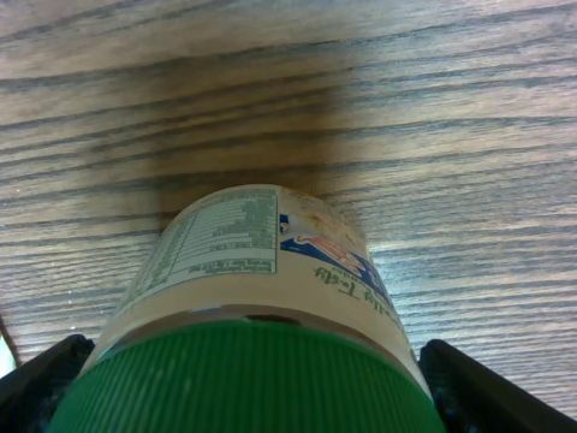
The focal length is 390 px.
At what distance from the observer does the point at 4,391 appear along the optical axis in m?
0.063

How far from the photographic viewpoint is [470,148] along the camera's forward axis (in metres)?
0.110

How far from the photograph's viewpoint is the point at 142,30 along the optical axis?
9.4 cm

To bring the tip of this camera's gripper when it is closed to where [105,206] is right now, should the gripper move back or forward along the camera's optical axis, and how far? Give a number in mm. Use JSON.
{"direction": "forward", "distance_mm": 18}

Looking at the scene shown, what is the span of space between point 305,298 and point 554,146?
0.290ft

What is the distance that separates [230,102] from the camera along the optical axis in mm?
102

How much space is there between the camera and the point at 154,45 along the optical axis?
0.096 meters

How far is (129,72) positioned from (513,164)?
108 millimetres

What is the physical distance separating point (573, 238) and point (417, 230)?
4.8 cm

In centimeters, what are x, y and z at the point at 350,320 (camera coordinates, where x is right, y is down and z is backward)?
(1.1, 1.8, -6.9)

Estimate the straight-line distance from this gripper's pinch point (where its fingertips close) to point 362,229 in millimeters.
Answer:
48

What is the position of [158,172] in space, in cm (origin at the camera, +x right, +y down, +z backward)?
(-3.7, -1.2, -10.9)

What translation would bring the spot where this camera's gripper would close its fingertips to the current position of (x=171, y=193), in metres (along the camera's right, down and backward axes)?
(-0.028, -0.041, -0.017)

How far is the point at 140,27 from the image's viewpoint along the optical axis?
9.4 centimetres

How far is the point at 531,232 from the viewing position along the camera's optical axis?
0.397 ft

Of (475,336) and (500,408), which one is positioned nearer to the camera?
(500,408)

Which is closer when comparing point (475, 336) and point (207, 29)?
point (207, 29)

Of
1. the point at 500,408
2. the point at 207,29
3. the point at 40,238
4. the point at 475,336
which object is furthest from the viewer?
the point at 475,336

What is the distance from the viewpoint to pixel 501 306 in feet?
0.432

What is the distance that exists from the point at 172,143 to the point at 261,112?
0.085 ft

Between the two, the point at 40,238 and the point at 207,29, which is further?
the point at 40,238

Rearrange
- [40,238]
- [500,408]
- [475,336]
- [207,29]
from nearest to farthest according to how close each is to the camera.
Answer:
[500,408], [207,29], [40,238], [475,336]

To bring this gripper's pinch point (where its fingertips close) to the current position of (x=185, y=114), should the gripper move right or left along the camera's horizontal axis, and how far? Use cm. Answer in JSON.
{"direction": "left", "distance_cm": 2.2}

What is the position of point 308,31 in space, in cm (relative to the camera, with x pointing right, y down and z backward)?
(0.5, -4.6, -9.6)

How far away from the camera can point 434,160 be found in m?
0.111

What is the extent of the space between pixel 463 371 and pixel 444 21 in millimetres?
80

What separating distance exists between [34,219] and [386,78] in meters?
0.109
